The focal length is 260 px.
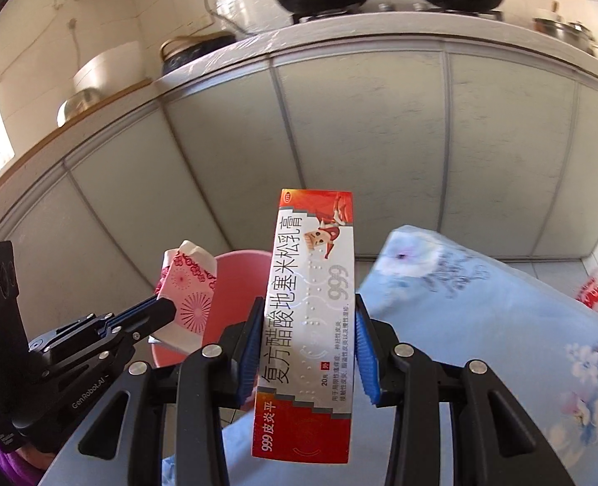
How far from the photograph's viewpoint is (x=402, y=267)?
286mm

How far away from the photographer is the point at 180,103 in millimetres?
613

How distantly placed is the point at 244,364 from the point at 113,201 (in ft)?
2.136

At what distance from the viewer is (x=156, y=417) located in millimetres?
57

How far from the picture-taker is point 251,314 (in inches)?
4.12

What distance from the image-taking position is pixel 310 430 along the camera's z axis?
0.082 metres

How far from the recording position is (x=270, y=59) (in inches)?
18.91

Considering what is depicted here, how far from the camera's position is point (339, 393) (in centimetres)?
8.9

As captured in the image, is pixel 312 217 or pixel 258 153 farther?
pixel 258 153

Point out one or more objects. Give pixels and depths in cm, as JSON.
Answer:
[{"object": "cloth", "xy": [493, 337], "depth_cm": 19.6}, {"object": "red-and-white medicine box", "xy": [311, 320], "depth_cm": 10.5}, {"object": "bin", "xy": [232, 295], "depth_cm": 40.9}]

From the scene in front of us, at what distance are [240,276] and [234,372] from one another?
1.076 feet

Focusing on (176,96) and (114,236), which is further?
(176,96)

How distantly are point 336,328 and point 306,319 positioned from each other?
13 mm

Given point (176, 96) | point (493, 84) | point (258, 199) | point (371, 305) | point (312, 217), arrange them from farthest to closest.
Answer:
1. point (258, 199)
2. point (176, 96)
3. point (493, 84)
4. point (371, 305)
5. point (312, 217)

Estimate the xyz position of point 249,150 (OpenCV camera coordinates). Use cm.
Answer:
(-14.2, -26.1, 68.3)

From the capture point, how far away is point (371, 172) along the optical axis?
63.3 centimetres

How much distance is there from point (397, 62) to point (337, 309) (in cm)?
54.7

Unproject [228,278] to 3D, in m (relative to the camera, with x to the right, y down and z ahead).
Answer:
(-0.112, 0.057, 0.393)
